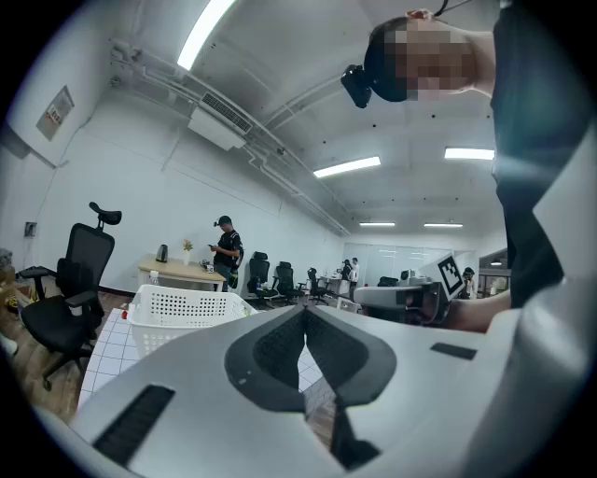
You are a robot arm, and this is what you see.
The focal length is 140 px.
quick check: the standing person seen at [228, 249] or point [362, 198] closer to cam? the standing person seen at [228, 249]
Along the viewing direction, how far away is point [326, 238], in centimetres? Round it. about 552 centimetres
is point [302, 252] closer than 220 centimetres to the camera no
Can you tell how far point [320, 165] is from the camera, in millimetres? about 3507 millimetres
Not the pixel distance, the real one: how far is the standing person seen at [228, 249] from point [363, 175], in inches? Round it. about 146 inches
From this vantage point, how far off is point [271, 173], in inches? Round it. about 110 inches
